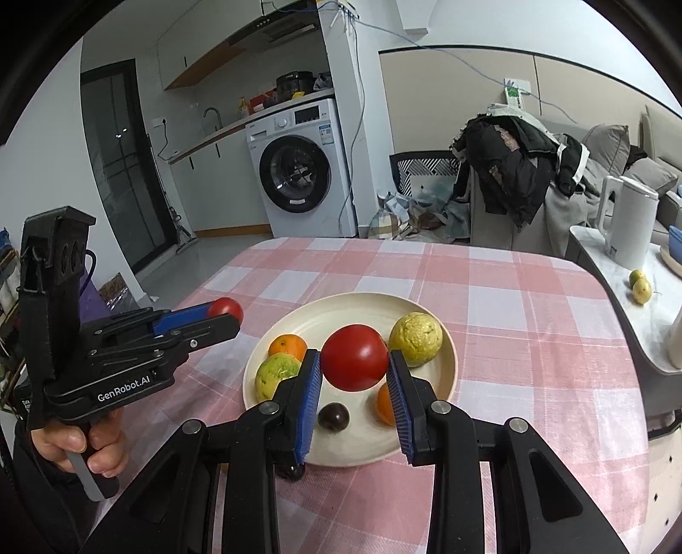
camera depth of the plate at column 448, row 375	20.2 centimeters
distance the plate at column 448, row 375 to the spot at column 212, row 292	39.8 centimeters
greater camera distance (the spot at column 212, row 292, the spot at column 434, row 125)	the spot at column 434, row 125
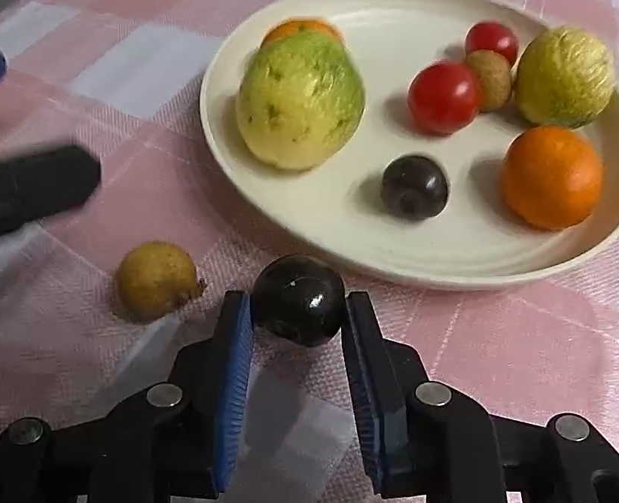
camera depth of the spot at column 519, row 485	7.1 centimeters
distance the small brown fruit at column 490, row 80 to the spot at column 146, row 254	16.1 centimeters
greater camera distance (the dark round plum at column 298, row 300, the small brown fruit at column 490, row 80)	the small brown fruit
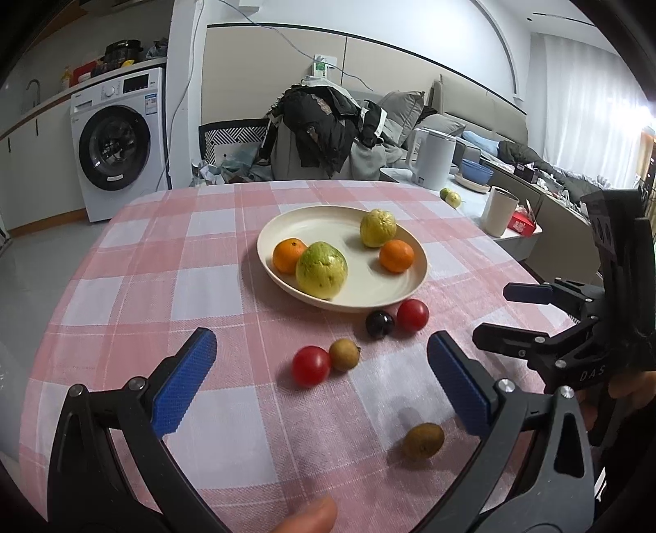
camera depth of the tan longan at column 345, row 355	17.2 centimeters
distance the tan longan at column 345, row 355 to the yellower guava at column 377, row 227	17.3 centimeters
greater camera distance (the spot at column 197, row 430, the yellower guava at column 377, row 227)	the yellower guava at column 377, row 227
